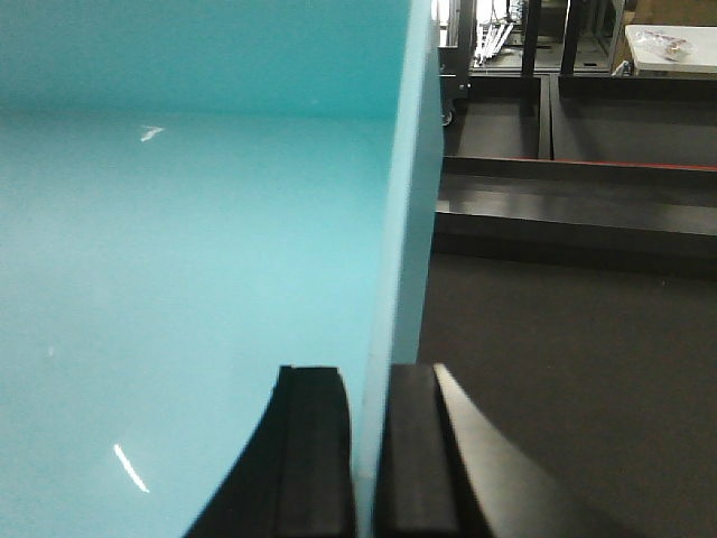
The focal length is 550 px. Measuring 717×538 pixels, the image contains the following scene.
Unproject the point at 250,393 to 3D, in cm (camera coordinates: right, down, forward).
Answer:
(-3.8, 5.1, 19.8)

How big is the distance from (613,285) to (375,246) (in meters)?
0.701

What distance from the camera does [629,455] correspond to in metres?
0.578

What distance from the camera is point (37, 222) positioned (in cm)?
23.8

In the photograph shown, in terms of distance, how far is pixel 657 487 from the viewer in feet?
1.774

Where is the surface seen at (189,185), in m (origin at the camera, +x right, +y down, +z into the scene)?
(-0.071, -0.029, 0.236)

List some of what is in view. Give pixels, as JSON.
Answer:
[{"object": "white tabletop", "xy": [671, 46]}]

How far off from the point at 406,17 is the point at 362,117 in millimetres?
59

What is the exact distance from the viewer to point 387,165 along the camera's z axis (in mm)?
237

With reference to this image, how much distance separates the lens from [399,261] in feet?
0.397

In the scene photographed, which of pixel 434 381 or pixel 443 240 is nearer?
pixel 434 381

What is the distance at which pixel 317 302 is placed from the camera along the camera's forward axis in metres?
0.211

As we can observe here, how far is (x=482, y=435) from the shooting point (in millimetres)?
87

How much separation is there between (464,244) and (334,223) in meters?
0.678

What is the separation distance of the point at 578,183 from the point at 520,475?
2.979 feet

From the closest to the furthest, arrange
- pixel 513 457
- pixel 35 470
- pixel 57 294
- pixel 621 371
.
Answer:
pixel 513 457 → pixel 35 470 → pixel 57 294 → pixel 621 371

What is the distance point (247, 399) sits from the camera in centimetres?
19.7

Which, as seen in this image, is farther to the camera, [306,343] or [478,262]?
[478,262]
